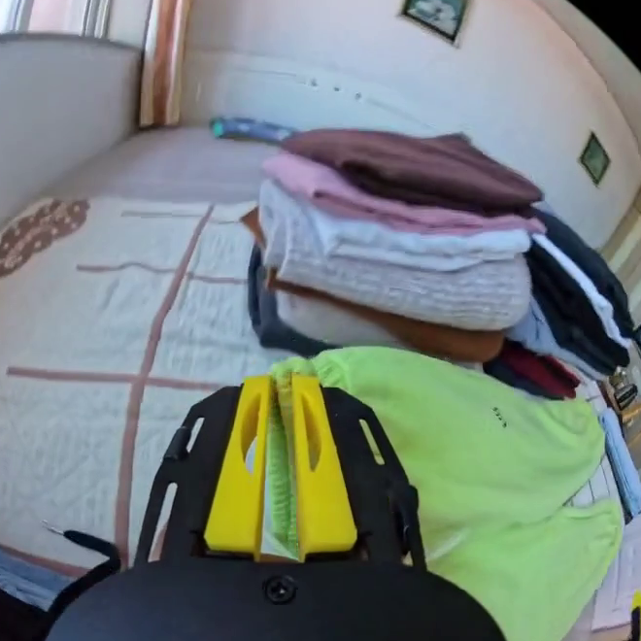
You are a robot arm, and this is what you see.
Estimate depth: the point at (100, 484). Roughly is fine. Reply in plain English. About 181 millimetres from the camera.
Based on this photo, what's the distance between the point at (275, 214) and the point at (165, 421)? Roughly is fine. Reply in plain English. I get 266 millimetres.
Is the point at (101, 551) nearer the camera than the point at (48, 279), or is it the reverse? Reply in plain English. Looks like the point at (101, 551).
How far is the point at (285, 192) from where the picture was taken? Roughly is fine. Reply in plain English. The depth is 305 millimetres.
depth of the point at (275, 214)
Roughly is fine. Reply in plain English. Somewhere near 297 millimetres.
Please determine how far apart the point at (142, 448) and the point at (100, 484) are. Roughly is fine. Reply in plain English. approx 63 millimetres
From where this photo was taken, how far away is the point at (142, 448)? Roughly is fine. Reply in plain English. The depth is 227 millimetres.
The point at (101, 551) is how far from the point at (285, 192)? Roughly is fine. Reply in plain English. About 435 millimetres, straight-line.
